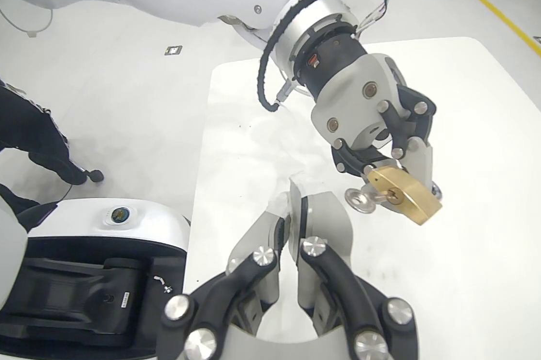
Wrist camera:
Input: Check the length of the brass padlock. (Unit: cm) Answer in a sentence.
Output: The longest measurement of the brass padlock is around 4.3 centimeters.
